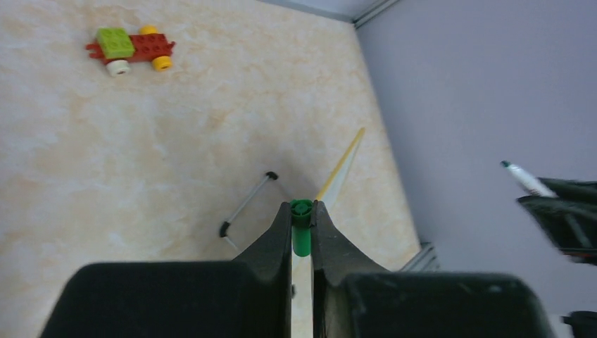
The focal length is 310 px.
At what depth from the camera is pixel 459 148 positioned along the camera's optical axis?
2.703 feet

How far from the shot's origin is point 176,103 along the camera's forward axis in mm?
478

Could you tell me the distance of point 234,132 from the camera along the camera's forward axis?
0.541 m

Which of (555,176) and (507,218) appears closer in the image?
(555,176)

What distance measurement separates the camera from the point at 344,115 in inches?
30.60

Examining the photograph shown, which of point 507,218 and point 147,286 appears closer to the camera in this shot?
point 147,286

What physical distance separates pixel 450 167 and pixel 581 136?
284 millimetres

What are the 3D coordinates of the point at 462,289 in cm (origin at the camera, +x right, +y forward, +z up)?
(1.7, 3.1, -1.3)

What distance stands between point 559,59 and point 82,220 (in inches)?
36.05

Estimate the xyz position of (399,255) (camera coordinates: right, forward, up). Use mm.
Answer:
(258, 815, -232)

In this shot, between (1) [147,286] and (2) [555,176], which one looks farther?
(2) [555,176]

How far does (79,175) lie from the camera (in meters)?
0.372

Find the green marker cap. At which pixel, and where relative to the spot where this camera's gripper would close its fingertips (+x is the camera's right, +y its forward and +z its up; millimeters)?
[301, 227], offset (-1, -42, -1)

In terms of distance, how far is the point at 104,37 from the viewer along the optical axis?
1.255ft

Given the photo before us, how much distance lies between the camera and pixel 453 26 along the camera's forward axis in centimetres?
78.0

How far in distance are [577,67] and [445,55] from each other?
275mm

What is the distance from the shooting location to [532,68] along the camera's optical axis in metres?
0.682

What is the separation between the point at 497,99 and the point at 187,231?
75.9 cm
